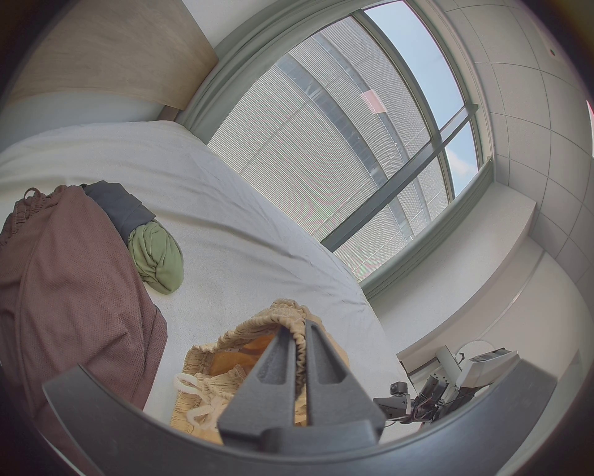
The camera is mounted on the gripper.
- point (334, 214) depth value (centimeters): 148.1
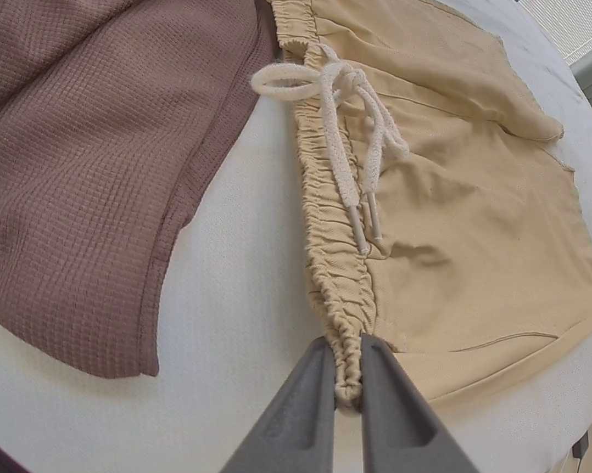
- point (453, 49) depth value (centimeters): 23.9
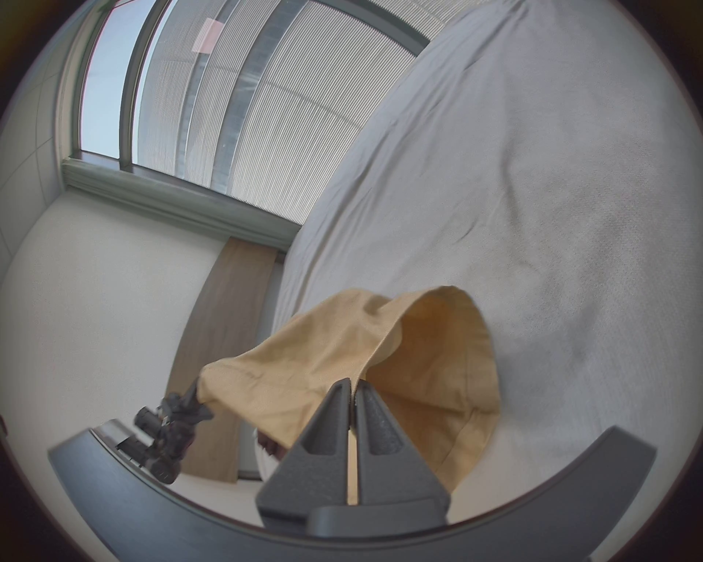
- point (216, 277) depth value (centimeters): 106.9
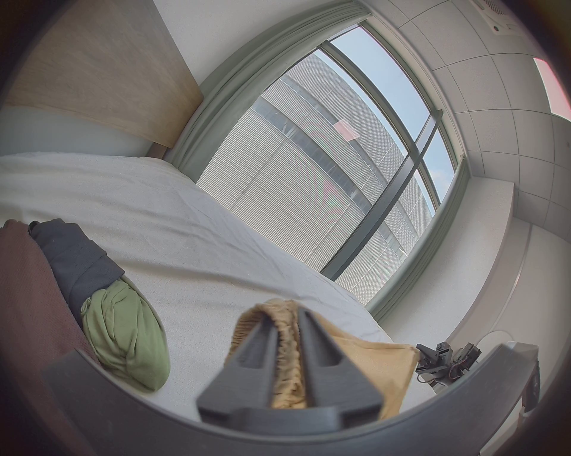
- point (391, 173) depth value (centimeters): 133.1
